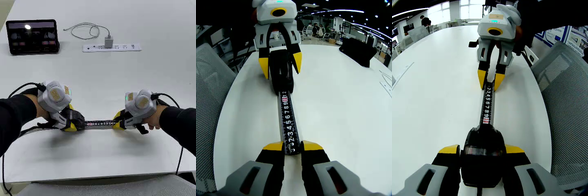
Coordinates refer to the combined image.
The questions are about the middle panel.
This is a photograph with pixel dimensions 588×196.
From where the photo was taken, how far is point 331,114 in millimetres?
156

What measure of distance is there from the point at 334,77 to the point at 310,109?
139 millimetres

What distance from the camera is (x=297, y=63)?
181 millimetres

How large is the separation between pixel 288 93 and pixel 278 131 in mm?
79

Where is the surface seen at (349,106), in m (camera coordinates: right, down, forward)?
(0.123, 0.018, 0.167)

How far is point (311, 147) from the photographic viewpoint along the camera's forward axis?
83 millimetres

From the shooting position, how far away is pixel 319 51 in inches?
15.77

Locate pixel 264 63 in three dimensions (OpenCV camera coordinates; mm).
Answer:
(-59, -71, 161)

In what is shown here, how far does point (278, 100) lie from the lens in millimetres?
175

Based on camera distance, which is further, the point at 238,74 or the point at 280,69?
the point at 238,74

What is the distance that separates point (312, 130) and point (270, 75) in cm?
19.1

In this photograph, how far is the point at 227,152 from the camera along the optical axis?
10.1 centimetres

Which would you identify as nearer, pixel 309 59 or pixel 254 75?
pixel 254 75

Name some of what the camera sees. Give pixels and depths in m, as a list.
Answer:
- black tape measure case [280,72]: 0.156 m

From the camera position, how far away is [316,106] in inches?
6.67

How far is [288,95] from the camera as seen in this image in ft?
0.58

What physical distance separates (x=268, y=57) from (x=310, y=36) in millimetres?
5128

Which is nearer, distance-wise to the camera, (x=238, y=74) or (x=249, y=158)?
(x=249, y=158)
